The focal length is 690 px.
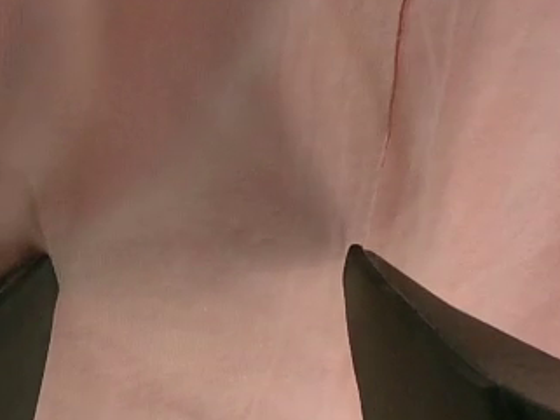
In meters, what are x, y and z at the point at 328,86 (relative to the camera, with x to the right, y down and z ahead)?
(0.010, -0.026, 0.143)

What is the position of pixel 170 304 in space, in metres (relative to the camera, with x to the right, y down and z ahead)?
(-0.026, 0.022, 0.157)

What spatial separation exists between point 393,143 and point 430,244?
0.034 meters

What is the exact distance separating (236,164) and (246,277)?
0.102 ft

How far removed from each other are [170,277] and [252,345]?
1.28 inches

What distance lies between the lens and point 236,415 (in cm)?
18.4

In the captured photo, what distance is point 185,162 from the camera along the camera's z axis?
14.0 centimetres

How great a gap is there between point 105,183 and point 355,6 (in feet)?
0.203

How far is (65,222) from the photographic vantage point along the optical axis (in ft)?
0.452

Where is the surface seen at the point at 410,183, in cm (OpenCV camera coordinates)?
(3.0, -0.6, 16.5)

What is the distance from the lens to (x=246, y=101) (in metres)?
0.137

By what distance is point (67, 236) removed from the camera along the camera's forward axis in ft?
0.458

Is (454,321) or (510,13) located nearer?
(454,321)

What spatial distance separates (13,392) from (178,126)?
5.9cm

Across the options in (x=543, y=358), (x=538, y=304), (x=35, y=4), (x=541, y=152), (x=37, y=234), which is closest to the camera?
(x=543, y=358)

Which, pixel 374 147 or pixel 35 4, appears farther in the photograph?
pixel 374 147

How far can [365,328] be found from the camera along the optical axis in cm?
13.5

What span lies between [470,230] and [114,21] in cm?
10.6

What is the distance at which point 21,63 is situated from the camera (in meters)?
0.119

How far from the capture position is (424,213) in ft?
0.562

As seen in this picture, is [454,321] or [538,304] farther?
[538,304]

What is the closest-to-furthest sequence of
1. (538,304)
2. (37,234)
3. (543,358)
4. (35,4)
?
(543,358)
(35,4)
(37,234)
(538,304)

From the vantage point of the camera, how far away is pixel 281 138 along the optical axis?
144mm
